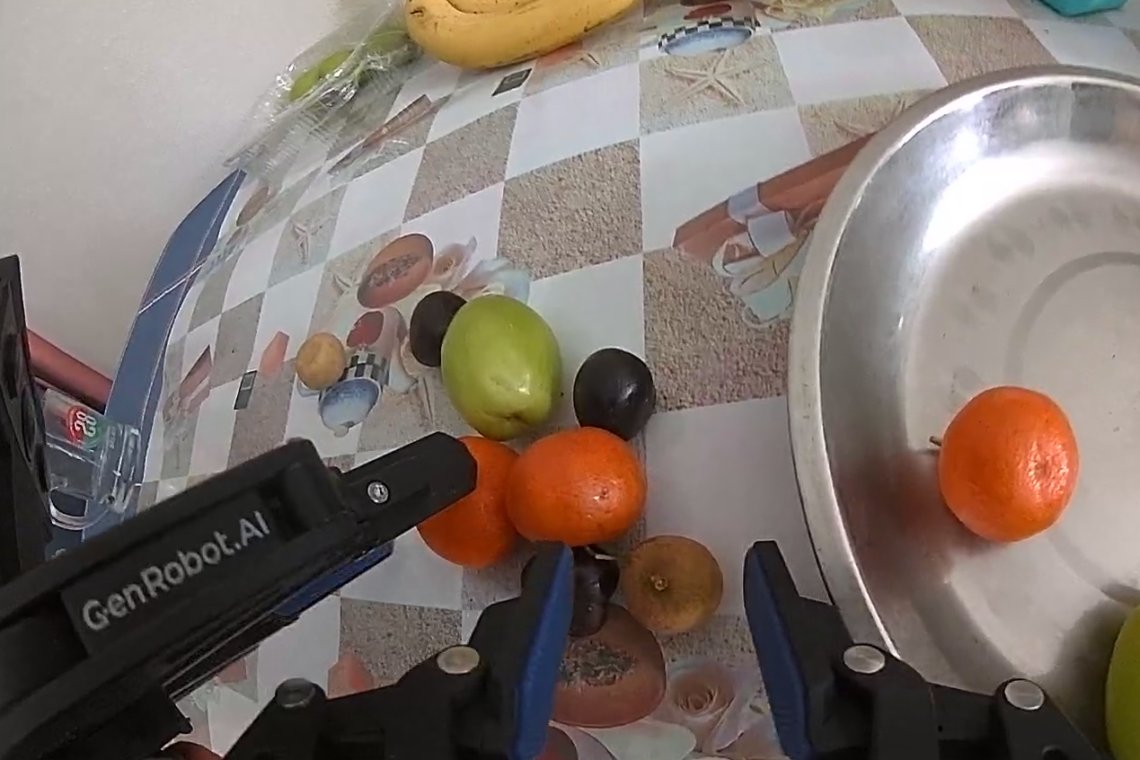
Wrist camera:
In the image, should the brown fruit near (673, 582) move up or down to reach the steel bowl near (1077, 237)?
Up
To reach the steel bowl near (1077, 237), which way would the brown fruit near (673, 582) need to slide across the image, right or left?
Right
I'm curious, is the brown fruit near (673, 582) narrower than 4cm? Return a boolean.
True
